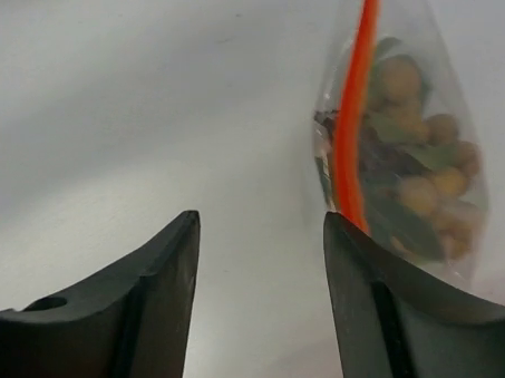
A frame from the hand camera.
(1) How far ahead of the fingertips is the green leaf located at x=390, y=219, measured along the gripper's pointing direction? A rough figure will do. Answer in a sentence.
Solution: The remaining forward travel before the fingers are even with the green leaf located at x=390, y=219 is 13 centimetres.
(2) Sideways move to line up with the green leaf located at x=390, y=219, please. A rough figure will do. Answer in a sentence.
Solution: Laterally, the green leaf located at x=390, y=219 lies away from the gripper tips by 11 centimetres right.
